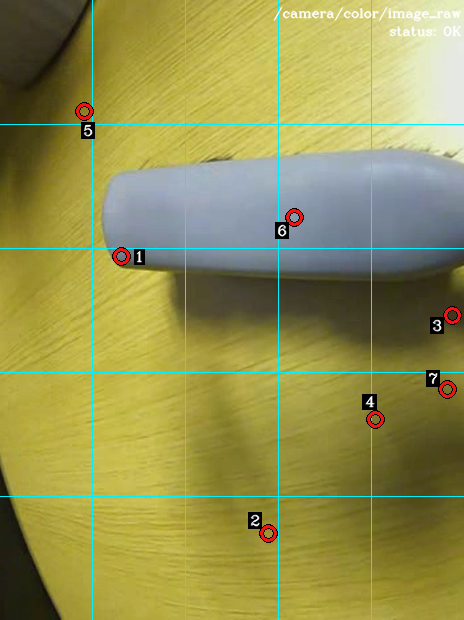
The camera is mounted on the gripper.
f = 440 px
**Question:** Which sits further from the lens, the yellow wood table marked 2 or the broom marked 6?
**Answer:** yellow wood table

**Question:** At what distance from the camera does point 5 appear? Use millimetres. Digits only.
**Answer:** 260

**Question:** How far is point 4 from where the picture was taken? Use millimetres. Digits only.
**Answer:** 158

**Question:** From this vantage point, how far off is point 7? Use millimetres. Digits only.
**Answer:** 141

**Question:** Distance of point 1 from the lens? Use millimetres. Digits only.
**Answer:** 151

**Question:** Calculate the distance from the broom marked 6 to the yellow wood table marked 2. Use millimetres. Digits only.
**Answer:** 151

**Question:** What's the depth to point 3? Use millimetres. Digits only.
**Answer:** 139

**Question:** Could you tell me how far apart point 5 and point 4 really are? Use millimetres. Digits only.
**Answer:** 274

